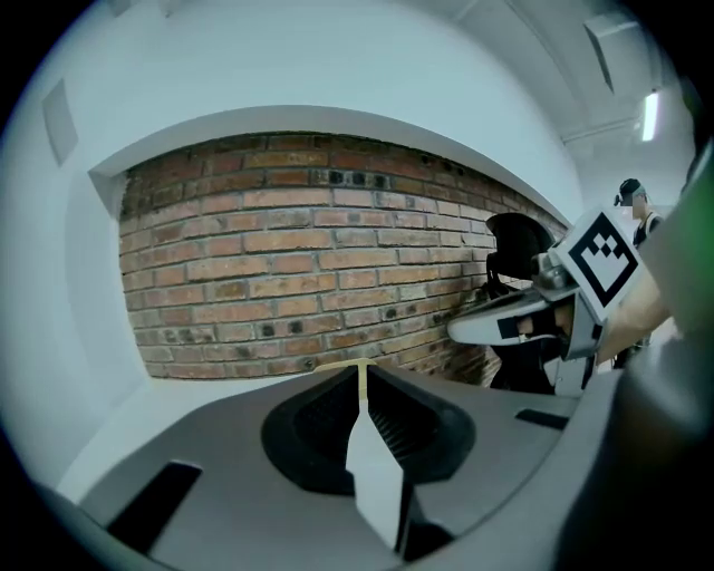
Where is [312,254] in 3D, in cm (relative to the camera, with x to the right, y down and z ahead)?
(-12.4, -8.1, 43.9)

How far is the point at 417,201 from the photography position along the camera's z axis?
0.513 m

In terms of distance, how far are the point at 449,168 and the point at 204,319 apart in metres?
0.966

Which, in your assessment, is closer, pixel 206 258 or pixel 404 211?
pixel 206 258

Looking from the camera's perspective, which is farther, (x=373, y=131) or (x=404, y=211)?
(x=404, y=211)

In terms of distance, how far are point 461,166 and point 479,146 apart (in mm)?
166

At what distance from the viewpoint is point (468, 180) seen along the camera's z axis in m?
0.575

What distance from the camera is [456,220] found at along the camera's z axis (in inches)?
22.59

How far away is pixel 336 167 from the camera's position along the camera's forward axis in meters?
0.423

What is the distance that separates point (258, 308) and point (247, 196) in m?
0.298

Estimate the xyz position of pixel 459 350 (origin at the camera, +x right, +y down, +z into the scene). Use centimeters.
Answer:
(44.6, 29.6, 66.5)

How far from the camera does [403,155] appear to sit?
0.477m

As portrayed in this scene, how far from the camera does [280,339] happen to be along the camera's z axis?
43.6 cm

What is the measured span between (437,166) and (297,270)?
24.27 inches

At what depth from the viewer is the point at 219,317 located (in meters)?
0.377

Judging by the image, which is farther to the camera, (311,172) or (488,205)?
(488,205)

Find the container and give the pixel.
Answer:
(344, 365)

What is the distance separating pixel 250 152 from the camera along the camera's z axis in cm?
34.5
